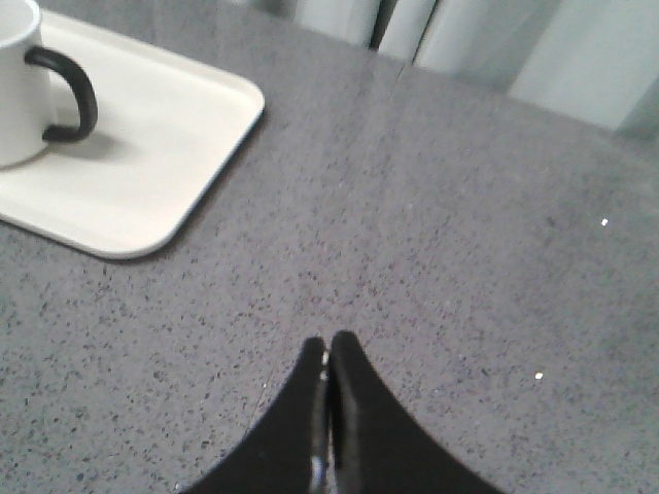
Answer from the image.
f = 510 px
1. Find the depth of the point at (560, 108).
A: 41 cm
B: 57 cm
B
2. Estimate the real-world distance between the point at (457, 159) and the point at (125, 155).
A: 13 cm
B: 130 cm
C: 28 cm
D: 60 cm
C
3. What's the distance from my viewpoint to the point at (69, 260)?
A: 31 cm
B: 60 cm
A
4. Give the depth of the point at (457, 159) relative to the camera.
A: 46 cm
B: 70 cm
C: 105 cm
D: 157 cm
A
